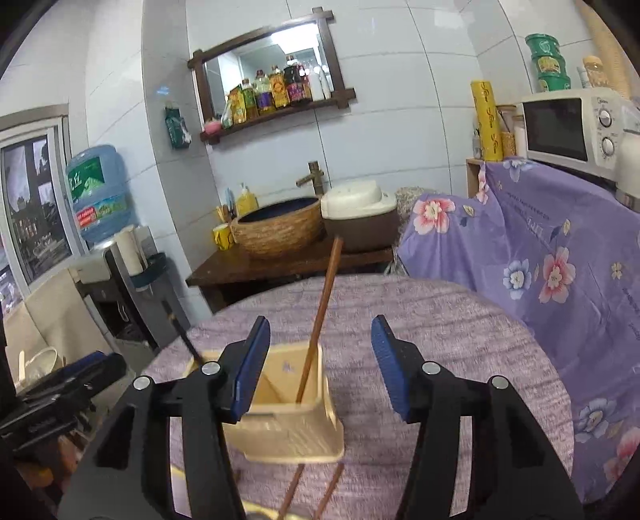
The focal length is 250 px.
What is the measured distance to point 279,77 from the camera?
33.66 inches

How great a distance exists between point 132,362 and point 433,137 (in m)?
1.827

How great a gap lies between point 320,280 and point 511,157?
2.833 ft

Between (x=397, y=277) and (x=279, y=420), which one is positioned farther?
(x=397, y=277)

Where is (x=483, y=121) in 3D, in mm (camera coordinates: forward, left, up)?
(724, -666, 560)

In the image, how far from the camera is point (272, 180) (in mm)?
1147

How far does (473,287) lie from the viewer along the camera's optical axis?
2.072 ft

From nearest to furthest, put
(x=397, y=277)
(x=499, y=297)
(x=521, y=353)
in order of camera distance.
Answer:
1. (x=521, y=353)
2. (x=397, y=277)
3. (x=499, y=297)

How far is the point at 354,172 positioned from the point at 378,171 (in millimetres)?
113

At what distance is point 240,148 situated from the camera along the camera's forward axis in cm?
109.3

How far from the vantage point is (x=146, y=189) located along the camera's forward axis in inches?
31.63

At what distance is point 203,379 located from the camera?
69mm

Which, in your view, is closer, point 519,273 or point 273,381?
point 273,381

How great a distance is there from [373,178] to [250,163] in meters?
0.600

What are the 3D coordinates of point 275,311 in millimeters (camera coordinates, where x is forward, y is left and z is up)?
(557, 104, -121)

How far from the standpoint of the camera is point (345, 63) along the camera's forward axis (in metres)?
0.865

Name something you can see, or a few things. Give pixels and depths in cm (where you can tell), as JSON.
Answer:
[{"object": "cream perforated utensil holder", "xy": [286, 416], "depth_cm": 16.4}, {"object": "black chopstick", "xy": [182, 334], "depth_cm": 21.7}, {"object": "purple floral cloth", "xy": [540, 248]}, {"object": "rice cooker", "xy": [358, 220], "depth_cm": 68.3}, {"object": "brown wooden chopstick", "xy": [320, 316], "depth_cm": 21.3}]

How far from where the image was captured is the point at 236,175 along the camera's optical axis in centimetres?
115.2
